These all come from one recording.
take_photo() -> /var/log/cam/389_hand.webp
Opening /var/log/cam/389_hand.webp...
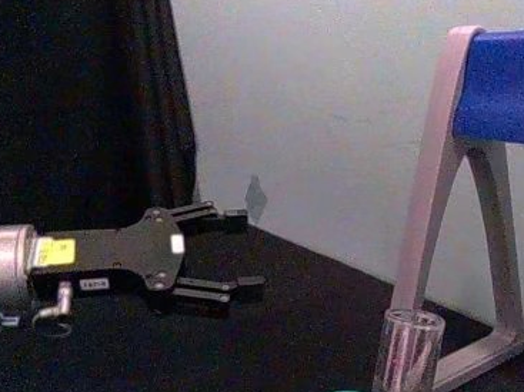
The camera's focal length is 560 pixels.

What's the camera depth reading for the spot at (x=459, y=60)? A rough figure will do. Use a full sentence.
From the lens, the spot at (x=459, y=60) is about 14 inches away.
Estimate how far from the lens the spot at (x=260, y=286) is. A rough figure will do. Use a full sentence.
The camera is separated from the spot at (x=260, y=286) by 15 inches.
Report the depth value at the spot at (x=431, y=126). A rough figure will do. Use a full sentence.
The photo places the spot at (x=431, y=126) at a depth of 15 inches.
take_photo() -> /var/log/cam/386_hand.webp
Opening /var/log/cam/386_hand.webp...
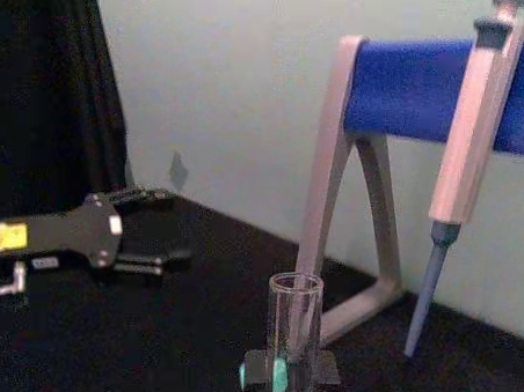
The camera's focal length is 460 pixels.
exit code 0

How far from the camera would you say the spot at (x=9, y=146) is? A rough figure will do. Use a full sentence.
In this image, the depth of the spot at (x=9, y=146) is roughly 36 inches.
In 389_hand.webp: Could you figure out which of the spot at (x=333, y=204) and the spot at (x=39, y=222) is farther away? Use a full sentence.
Between the spot at (x=333, y=204) and the spot at (x=39, y=222), the object deeper in the scene is the spot at (x=39, y=222).
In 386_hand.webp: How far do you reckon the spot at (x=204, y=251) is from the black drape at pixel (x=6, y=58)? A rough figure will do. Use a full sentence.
In the real scene, the spot at (x=204, y=251) and the black drape at pixel (x=6, y=58) are separated by 23 inches, point to point.
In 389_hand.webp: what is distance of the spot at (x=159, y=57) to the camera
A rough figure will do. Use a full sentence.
The spot at (x=159, y=57) lies at roughly 39 inches from the camera.
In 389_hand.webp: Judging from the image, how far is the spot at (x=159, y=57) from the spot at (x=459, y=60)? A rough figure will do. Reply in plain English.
Straight-line distance, the spot at (x=159, y=57) to the spot at (x=459, y=60): 28 inches.
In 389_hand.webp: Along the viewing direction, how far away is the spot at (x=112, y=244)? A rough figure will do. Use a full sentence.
The photo places the spot at (x=112, y=244) at a depth of 16 inches.
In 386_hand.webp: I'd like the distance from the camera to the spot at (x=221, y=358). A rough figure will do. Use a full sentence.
Looking through the camera, the spot at (x=221, y=358) is about 16 inches away.
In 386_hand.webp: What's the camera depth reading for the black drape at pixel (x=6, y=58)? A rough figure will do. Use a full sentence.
The distance from the camera to the black drape at pixel (x=6, y=58) is 34 inches.
